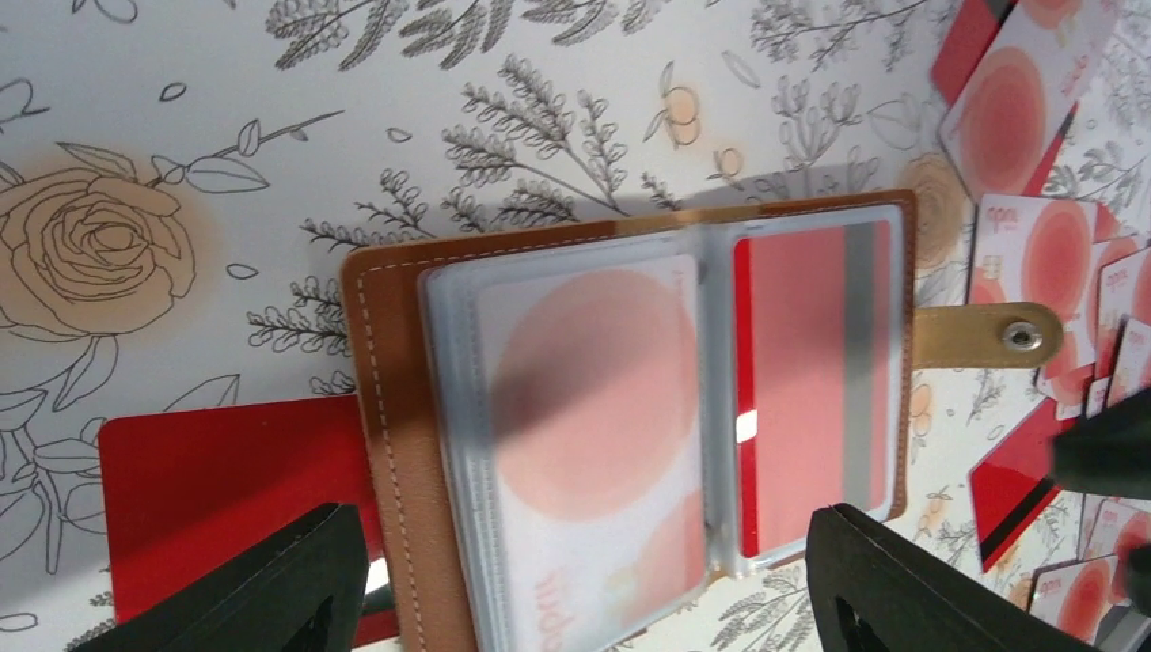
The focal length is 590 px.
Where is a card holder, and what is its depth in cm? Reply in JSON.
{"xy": [585, 353], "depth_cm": 12.0}
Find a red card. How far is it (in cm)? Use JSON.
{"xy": [217, 474], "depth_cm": 10.4}
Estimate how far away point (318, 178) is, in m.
0.106
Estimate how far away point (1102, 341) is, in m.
0.265
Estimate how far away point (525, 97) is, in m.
0.122
